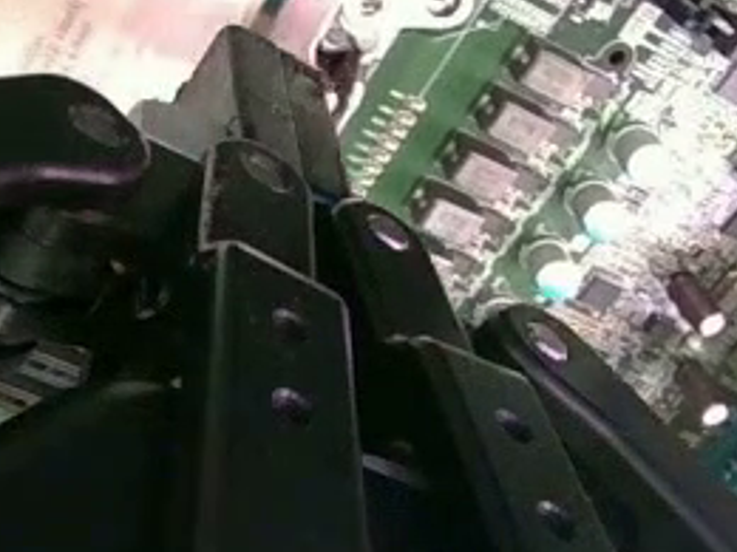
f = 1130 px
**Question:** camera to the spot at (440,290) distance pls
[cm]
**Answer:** 12.3 cm

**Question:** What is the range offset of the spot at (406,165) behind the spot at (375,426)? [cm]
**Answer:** 9.7 cm

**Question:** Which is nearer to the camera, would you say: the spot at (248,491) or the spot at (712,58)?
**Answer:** the spot at (248,491)

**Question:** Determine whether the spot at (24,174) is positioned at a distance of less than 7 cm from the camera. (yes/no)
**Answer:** no

